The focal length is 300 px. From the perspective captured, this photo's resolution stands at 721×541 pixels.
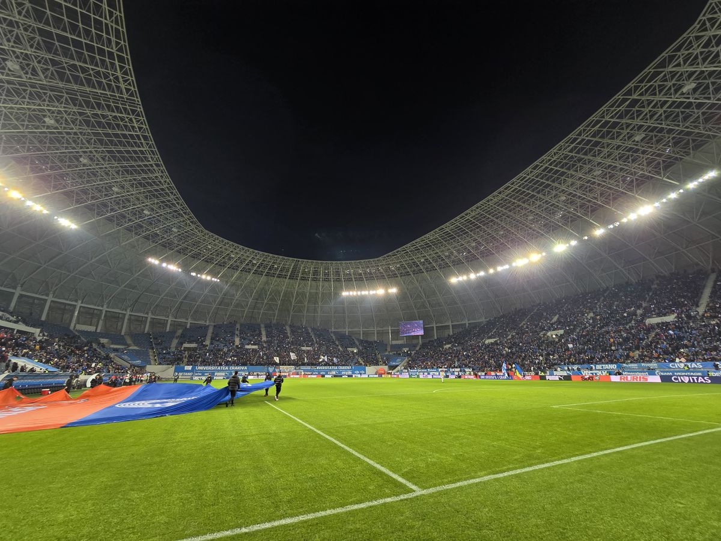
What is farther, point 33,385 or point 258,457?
point 33,385

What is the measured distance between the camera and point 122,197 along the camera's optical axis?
110 feet

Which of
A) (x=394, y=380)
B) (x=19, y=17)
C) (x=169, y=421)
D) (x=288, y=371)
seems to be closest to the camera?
(x=169, y=421)

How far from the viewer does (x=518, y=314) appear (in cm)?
5412

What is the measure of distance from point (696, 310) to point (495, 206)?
2314 centimetres

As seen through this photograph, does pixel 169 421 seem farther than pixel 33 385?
No

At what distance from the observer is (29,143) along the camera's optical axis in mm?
25438

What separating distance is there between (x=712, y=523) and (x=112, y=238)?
5285cm

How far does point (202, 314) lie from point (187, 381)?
21257mm

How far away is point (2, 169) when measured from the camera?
26.4 m

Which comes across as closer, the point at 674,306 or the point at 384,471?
the point at 384,471

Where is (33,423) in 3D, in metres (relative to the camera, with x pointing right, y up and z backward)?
(-10.46, -4.89, -9.74)

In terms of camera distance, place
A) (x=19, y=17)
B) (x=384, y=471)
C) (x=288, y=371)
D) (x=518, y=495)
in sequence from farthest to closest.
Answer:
(x=288, y=371) > (x=19, y=17) > (x=384, y=471) > (x=518, y=495)

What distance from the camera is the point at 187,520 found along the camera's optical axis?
3.49 meters

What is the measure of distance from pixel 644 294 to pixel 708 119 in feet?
73.9

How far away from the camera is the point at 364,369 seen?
56500 mm

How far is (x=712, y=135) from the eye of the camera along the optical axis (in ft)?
79.8

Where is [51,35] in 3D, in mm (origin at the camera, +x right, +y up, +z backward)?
(-19580, 14890, -19344)

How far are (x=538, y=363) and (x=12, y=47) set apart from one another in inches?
2067

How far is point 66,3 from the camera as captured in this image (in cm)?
1650

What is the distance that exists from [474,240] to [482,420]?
137ft

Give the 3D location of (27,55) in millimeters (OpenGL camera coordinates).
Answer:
(-20952, 13532, -19203)

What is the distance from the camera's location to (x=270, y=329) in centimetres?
6519
